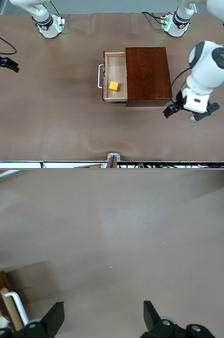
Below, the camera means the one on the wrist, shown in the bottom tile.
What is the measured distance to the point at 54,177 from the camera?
1.774 feet

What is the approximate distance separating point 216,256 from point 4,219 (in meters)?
0.913

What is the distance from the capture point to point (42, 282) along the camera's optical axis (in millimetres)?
607

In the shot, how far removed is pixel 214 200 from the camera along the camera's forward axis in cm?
54.3

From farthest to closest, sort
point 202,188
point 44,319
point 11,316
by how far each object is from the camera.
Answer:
point 202,188, point 11,316, point 44,319

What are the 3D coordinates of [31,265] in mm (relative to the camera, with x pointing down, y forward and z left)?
(46, 595, 361)

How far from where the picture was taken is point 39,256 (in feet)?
1.933

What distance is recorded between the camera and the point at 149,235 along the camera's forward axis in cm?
56.9

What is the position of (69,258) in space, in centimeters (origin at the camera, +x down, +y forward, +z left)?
(1.7, 58.9, 19.1)

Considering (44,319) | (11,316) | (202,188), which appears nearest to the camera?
(44,319)

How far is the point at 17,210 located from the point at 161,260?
645 mm

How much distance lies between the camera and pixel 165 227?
0.563 m

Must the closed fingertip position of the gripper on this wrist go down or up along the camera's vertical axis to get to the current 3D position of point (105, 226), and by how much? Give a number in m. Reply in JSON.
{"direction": "up", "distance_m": 0.177}

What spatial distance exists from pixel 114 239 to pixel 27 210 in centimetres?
38.2

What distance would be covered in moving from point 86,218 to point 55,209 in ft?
0.438

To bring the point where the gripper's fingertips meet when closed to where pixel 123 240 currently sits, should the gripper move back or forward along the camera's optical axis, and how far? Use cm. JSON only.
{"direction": "forward", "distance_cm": 41.0}

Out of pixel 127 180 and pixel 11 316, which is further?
pixel 127 180

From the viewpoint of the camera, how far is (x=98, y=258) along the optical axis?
1.928 ft

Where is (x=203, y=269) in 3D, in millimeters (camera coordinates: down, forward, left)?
(67, 586, -394)

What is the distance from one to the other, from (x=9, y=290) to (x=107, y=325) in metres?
0.432

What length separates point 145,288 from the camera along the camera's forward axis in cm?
60.3

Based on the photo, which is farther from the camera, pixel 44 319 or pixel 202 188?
pixel 202 188

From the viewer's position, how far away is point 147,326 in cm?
13.8

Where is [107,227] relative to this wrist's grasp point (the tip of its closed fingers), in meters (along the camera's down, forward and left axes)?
(-0.174, 0.403, 0.011)

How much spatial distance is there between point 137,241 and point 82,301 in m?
0.370

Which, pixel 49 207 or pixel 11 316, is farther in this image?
pixel 49 207

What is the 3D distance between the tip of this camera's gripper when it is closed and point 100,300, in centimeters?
47.8
